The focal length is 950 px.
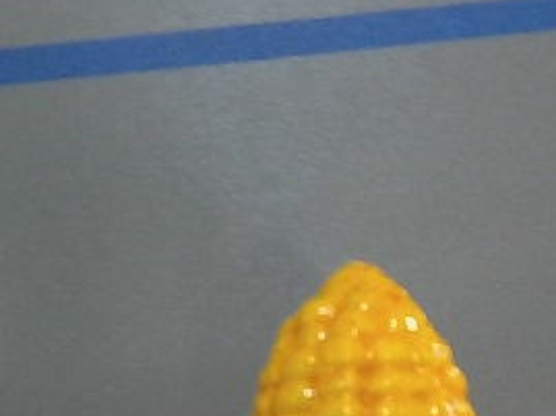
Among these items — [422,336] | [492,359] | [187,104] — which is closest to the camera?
[422,336]

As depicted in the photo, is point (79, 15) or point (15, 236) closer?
point (15, 236)

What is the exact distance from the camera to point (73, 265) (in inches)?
8.59

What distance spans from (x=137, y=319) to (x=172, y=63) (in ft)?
0.215

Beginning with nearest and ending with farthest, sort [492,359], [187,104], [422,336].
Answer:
[422,336] → [492,359] → [187,104]

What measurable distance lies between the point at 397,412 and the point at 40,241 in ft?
0.363

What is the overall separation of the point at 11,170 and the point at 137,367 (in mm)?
57

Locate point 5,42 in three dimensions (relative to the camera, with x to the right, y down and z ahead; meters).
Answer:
(-0.067, -0.041, 0.238)

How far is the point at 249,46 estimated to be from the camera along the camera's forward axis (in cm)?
24.1

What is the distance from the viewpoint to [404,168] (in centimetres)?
23.0

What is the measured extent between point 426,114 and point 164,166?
2.57 inches

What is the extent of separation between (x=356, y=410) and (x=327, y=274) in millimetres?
81

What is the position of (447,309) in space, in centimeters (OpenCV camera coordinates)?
(3.9, 2.3, 21.8)

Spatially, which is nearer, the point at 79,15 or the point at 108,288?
the point at 108,288

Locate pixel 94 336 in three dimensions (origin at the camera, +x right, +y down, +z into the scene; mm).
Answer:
(-41, 29, 212)

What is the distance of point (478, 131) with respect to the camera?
9.24 inches

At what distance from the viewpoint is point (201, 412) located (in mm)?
207

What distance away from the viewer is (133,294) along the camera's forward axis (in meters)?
0.216

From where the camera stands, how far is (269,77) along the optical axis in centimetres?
23.8

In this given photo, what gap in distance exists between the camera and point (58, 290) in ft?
0.708

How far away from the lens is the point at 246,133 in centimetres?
23.2

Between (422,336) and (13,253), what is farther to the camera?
(13,253)

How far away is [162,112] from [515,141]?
8.6 cm
